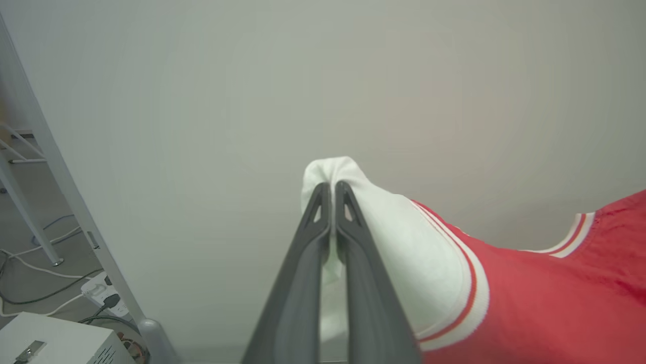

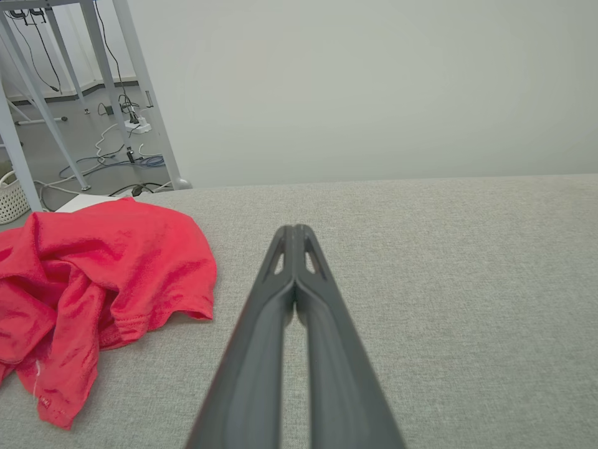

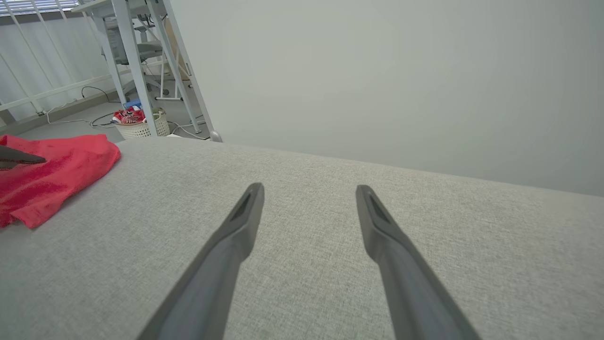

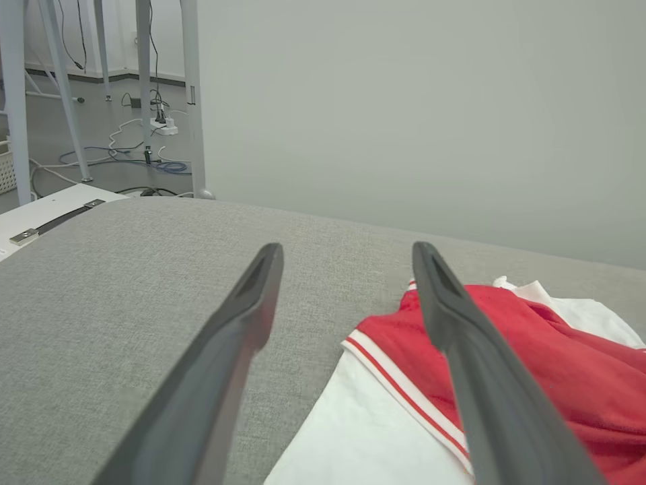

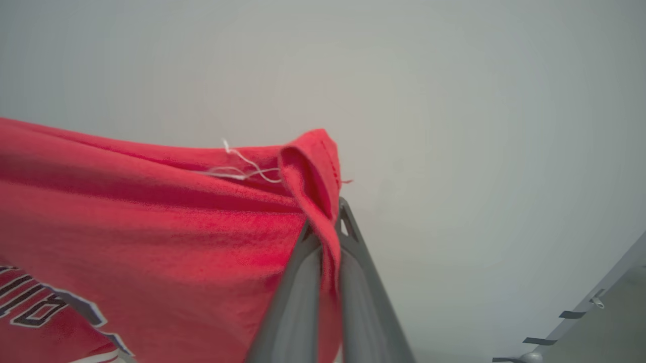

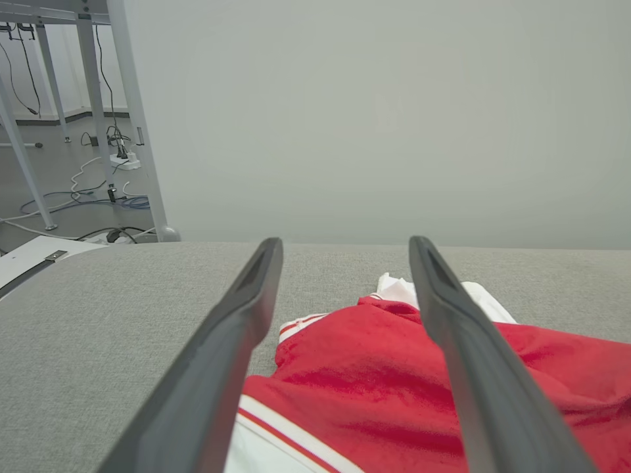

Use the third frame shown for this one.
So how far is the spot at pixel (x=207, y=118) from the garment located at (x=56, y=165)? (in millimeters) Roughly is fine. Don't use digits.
four hundred eighty-two millimetres
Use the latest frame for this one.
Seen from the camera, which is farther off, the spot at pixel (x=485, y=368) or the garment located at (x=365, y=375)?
the garment located at (x=365, y=375)
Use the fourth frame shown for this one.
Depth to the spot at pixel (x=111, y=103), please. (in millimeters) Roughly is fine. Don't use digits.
two thousand one hundred forty-five millimetres
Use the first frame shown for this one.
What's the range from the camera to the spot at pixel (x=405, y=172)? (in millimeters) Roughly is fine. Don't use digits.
three hundred forty-one millimetres
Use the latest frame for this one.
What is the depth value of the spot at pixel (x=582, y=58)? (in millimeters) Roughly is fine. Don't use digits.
four hundred ninety-three millimetres
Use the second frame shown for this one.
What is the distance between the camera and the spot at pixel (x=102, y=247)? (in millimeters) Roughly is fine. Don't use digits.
two hundred sixty-five millimetres
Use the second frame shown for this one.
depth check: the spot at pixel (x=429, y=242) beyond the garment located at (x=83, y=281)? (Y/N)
Y
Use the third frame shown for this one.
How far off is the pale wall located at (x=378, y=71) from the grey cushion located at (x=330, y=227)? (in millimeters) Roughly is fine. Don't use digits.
three hundred forty-seven millimetres
